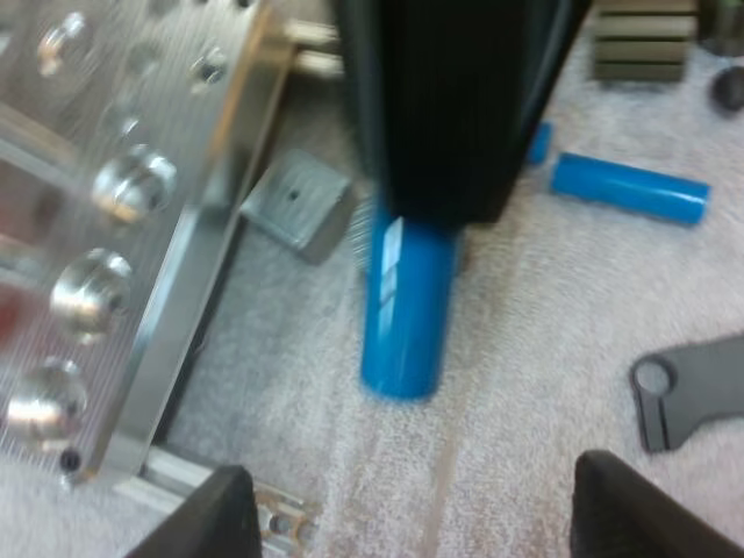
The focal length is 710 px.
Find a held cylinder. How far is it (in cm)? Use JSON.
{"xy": [406, 307], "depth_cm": 13.5}
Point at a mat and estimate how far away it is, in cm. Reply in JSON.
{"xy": [581, 302], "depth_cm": 31.4}
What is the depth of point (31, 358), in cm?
31.6
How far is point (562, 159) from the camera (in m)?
0.32
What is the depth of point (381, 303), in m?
0.14
